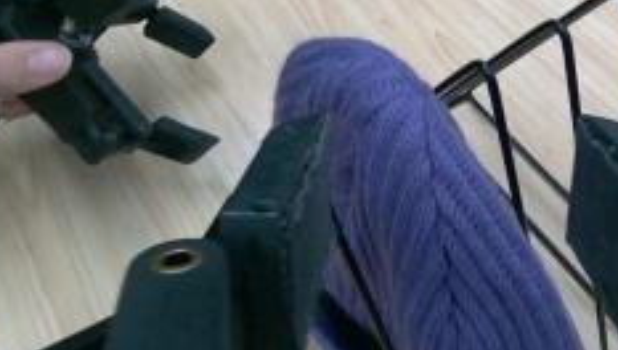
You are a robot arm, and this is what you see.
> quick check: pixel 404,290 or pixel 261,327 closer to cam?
That would be pixel 261,327.
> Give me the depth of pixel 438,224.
That's 15.6 cm.
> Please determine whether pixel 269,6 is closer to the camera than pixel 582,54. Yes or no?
no
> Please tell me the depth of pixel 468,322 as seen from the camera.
About 16.3 cm.
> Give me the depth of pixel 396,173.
15.8 cm or so.
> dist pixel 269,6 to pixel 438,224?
That's roughly 33.4 cm.
